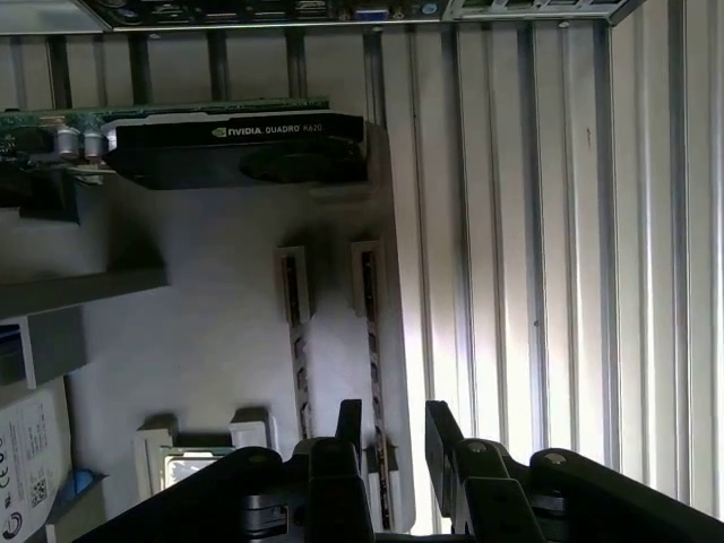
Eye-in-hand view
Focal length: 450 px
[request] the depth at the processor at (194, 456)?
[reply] It's about 220 millimeters away.
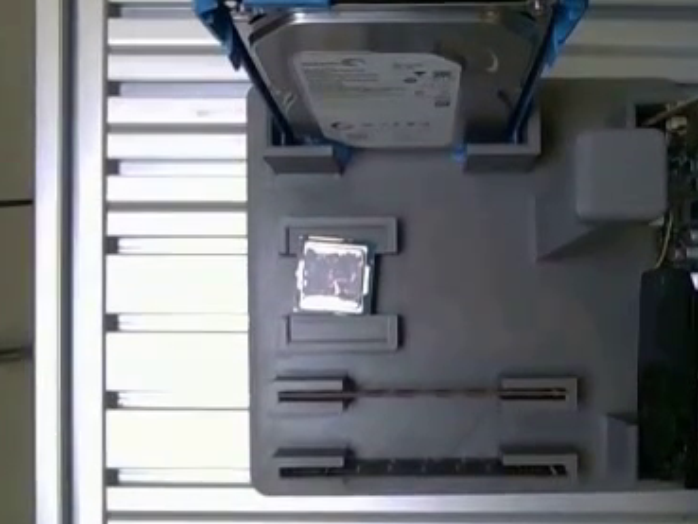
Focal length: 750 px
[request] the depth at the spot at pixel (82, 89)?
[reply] It's about 400 millimeters away.
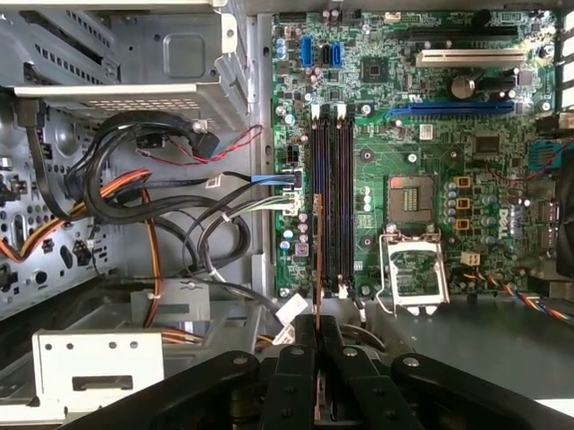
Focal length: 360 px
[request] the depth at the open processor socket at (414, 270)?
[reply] It's about 313 millimeters away.
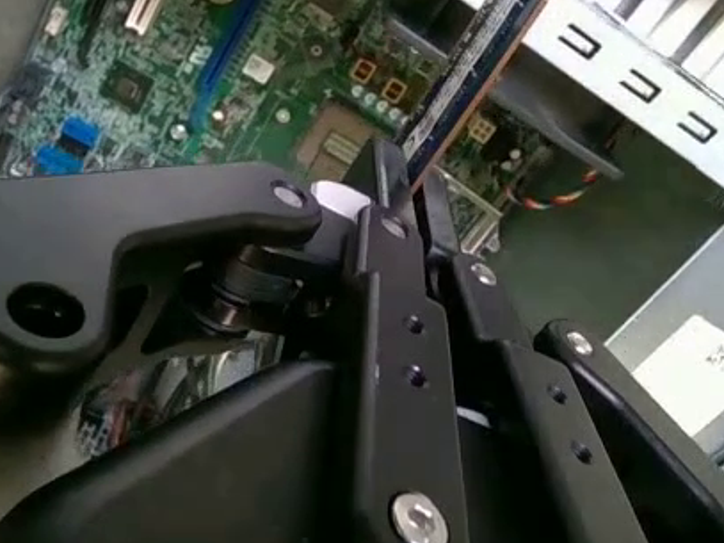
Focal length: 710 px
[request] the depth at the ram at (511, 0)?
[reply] It's about 132 millimeters away.
